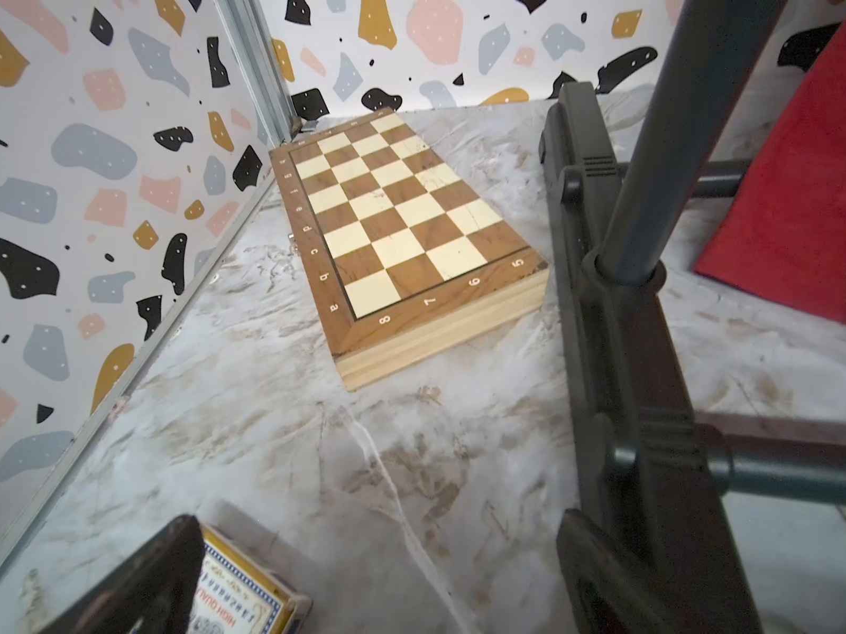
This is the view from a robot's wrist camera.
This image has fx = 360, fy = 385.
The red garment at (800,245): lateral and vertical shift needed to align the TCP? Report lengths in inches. 8.4 inches to the right, then 1.7 inches up
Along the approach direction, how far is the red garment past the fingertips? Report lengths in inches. 4.6 inches
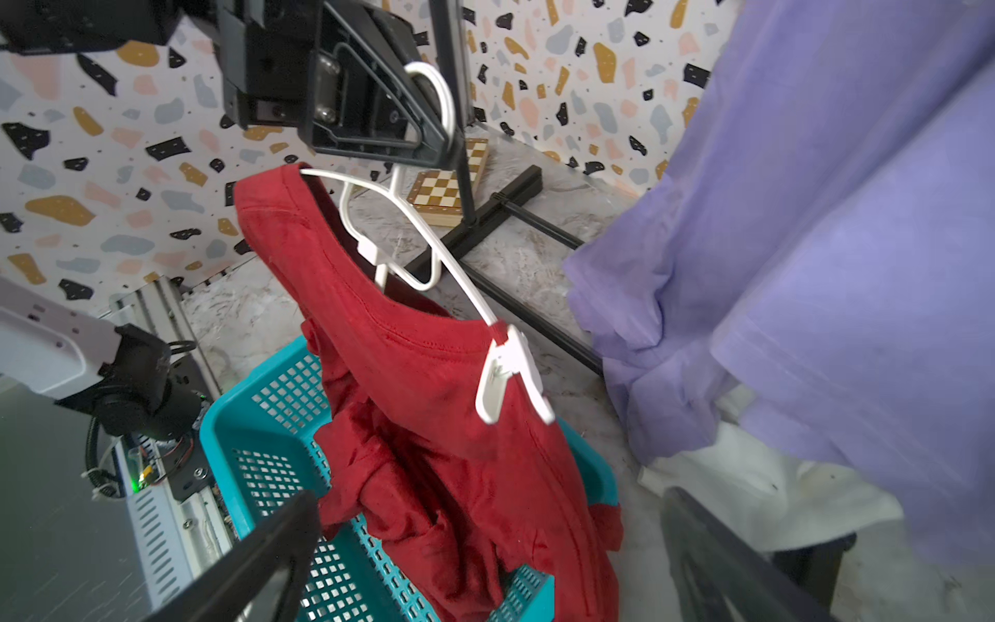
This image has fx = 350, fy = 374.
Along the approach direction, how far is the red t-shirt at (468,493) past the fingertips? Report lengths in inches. 6.6 inches
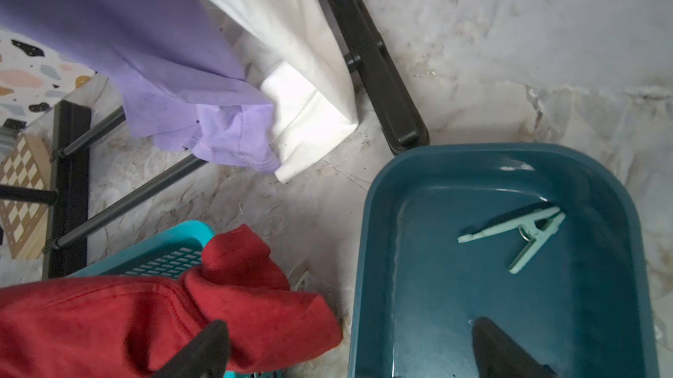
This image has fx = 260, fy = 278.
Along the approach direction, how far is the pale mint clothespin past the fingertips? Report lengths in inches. 4.1 inches
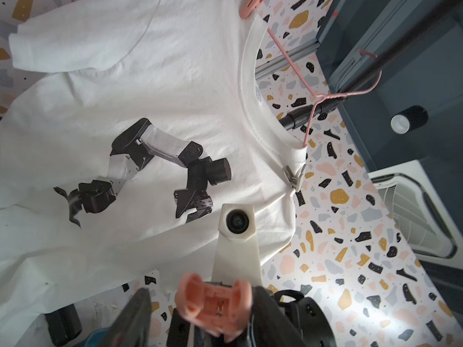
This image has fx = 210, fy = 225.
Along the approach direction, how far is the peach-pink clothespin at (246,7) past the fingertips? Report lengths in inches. 12.0 inches
